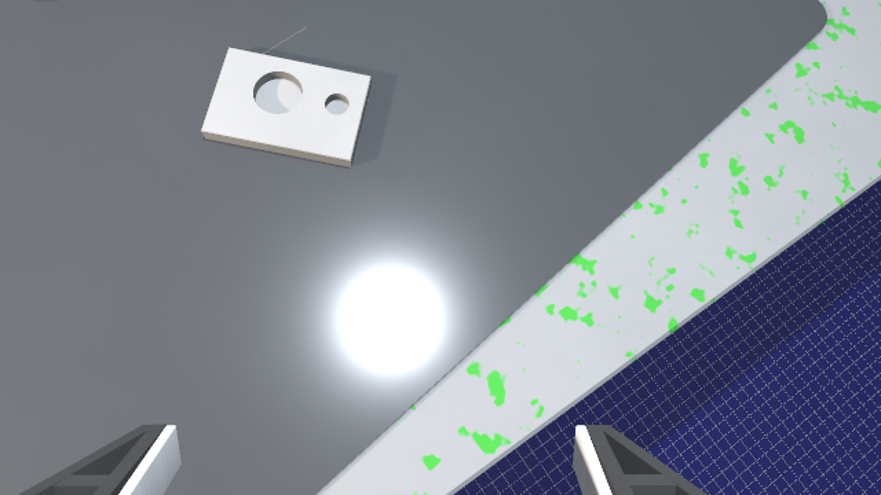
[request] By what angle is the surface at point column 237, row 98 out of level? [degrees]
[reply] ~0°
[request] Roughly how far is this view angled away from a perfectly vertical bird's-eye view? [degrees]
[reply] ~18°
